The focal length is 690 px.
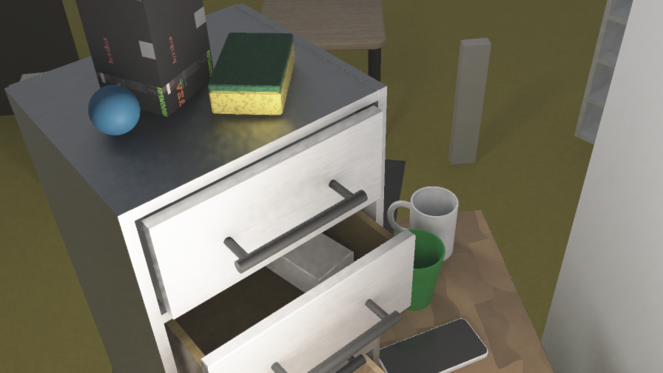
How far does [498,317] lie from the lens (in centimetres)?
99.7

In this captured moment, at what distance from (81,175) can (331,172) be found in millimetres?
203

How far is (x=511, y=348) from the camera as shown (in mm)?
954

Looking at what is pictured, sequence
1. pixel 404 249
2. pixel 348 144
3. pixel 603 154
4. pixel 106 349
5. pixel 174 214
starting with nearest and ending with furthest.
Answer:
pixel 174 214
pixel 348 144
pixel 404 249
pixel 106 349
pixel 603 154

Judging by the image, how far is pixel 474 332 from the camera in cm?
96.7

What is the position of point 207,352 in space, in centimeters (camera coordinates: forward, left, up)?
(66.6, 12.0, -16.1)

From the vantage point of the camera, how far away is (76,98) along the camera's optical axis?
0.601 m

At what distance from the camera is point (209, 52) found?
604mm

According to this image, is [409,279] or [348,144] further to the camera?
[409,279]

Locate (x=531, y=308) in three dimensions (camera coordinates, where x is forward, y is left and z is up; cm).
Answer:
(198.5, -57.9, -35.4)

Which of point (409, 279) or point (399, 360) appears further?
point (399, 360)

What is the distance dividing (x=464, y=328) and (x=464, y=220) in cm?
23.8

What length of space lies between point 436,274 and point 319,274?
0.316 metres

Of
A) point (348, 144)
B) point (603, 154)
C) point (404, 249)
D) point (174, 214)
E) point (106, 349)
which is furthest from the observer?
point (603, 154)

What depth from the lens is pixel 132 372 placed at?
0.762 m

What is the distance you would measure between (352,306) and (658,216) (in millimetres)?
555

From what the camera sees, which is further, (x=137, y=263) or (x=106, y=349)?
(x=106, y=349)

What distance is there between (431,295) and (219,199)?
1.813 ft

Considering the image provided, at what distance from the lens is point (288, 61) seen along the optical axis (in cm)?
59.8

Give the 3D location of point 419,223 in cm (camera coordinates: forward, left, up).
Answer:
(104.2, -13.3, -5.6)

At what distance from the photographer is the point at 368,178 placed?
2.073ft

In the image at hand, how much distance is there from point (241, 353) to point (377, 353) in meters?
0.326

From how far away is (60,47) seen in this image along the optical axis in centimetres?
268.3
